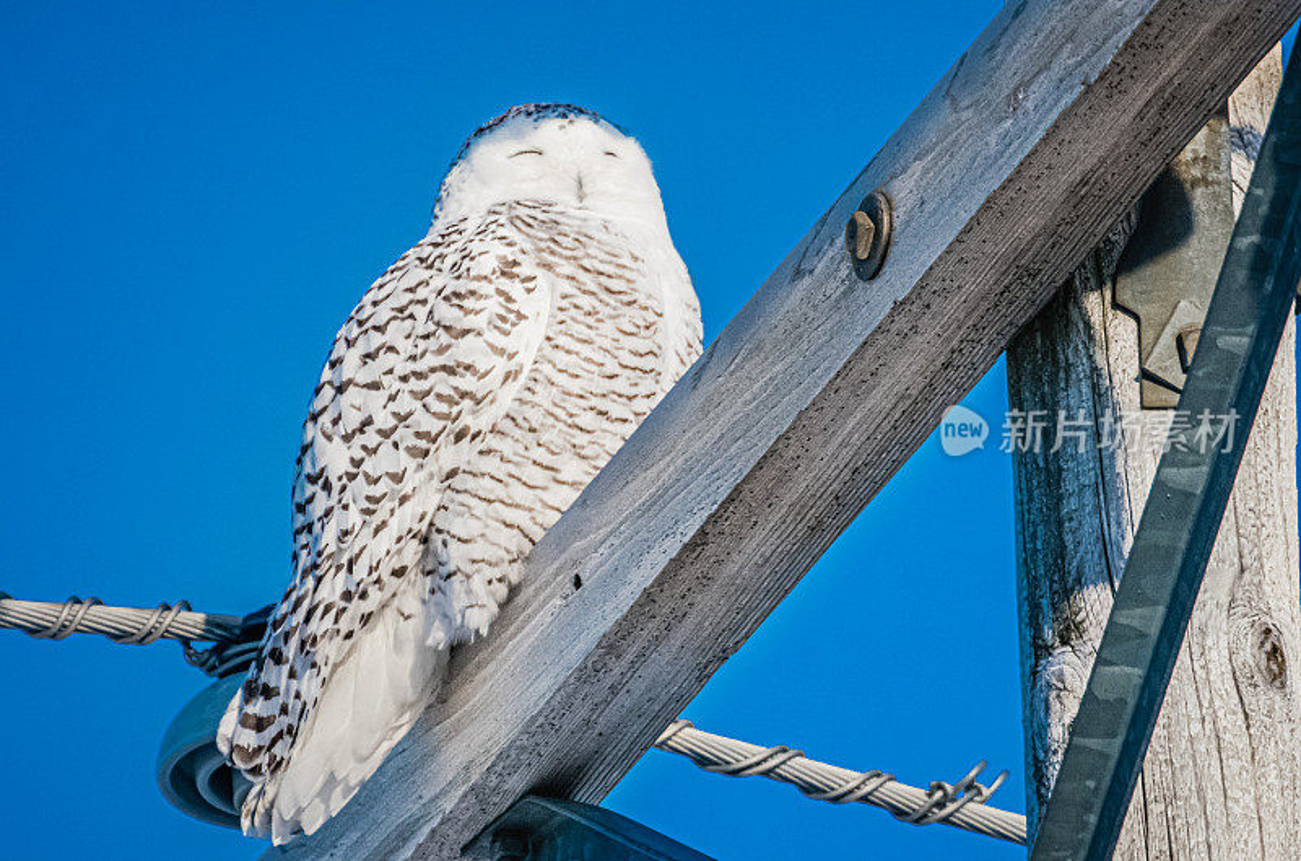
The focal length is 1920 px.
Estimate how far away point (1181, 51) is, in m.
0.954
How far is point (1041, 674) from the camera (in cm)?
109.0
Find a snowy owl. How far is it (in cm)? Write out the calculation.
Location: (459, 443)
Edges: (257, 834), (615, 131)
Apparent size = √((615 - 257)² + (834 - 131)²) = 789 px
Physical size ≈ 61.9 cm
Depth = focal length × physical size / apparent size = 1920 × 61.9 / 789 = 150.6 cm
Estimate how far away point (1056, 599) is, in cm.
108.7
